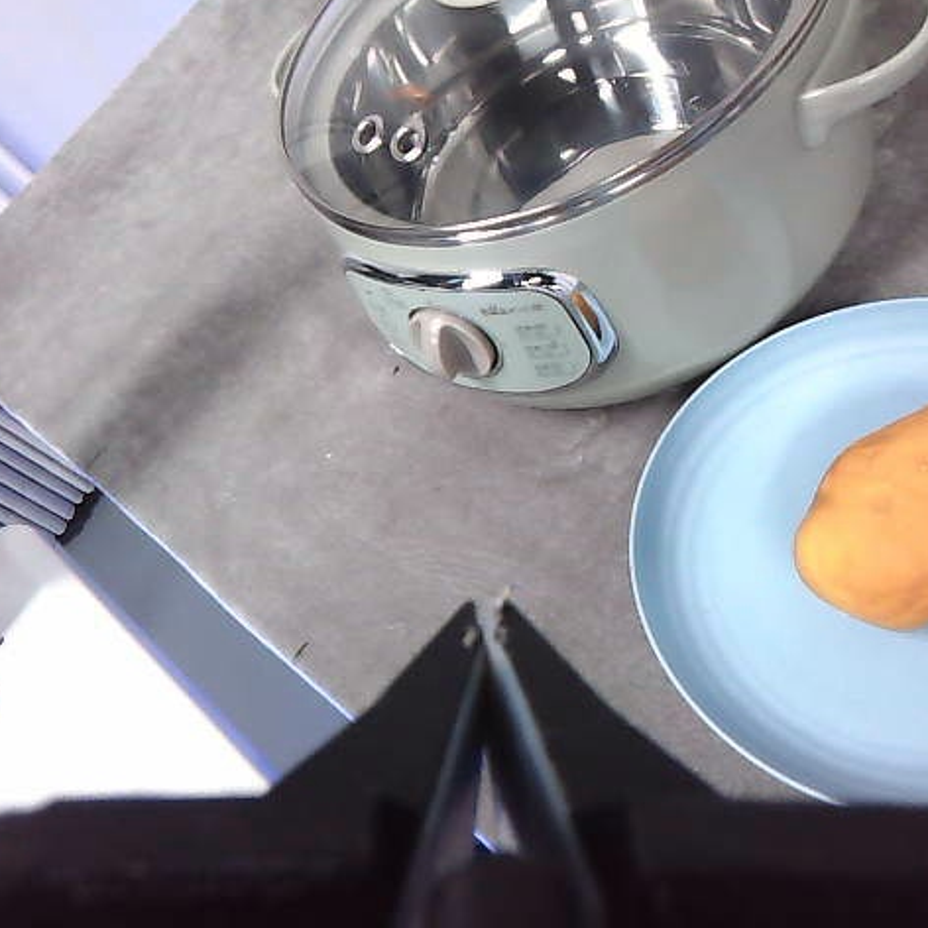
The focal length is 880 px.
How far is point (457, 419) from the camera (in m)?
0.46
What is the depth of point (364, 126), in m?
0.42
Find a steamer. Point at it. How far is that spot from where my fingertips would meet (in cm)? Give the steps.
Where the fingertips would meet: at (486, 624), depth ≈ 13.4 cm
Steamer: at (710, 240), depth ≈ 32.8 cm
Forward = object depth - fingertip depth = 32.8 - 13.4 = 19.4 cm
Right of the fingertips ≈ 8.3 cm
Down from the fingertips ≈ -10.5 cm
Straight-line distance = sqrt(forward^2 + right^2 + down^2) = sqrt(19.4^2 + 8.3^2 + (-10.5)^2) = 23.6 cm
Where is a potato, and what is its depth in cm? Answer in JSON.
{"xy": [923, 510], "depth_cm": 28.6}
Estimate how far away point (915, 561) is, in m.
0.28
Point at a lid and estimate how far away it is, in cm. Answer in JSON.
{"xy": [490, 122], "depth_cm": 47.4}
